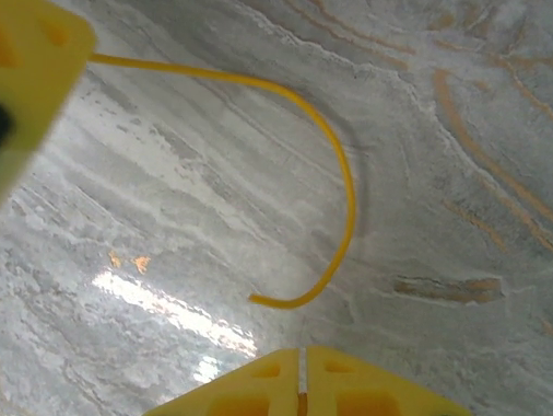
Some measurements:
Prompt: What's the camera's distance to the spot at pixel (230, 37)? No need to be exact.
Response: 10cm.

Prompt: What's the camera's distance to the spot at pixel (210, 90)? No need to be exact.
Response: 11cm.

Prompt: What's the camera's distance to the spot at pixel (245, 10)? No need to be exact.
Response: 10cm.

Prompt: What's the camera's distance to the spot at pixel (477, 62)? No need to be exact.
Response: 9cm.

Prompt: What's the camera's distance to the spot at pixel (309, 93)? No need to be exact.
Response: 10cm.

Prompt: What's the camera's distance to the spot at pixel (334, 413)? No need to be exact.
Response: 7cm.

